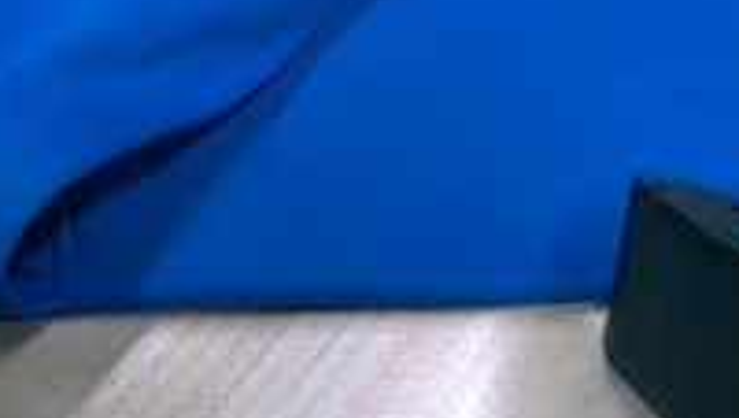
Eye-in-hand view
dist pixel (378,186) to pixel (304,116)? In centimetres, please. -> 1.3 cm.
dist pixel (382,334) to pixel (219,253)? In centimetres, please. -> 2.5 cm.
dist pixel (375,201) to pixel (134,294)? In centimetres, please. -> 3.3 cm.
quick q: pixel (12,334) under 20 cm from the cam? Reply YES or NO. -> YES.
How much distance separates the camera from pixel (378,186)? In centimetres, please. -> 10.1 cm.
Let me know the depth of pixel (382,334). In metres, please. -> 0.107 m.
